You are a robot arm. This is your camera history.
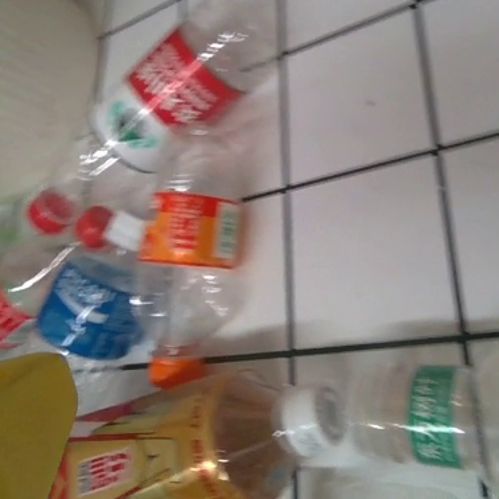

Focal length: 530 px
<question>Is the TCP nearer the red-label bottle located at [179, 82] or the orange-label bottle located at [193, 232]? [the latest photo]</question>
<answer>orange-label bottle</answer>
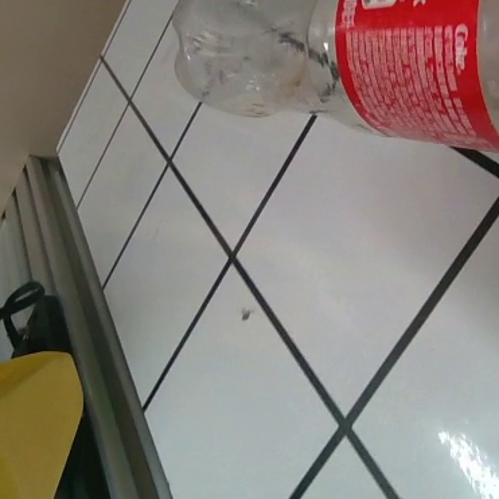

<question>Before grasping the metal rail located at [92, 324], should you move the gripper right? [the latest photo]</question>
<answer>no</answer>
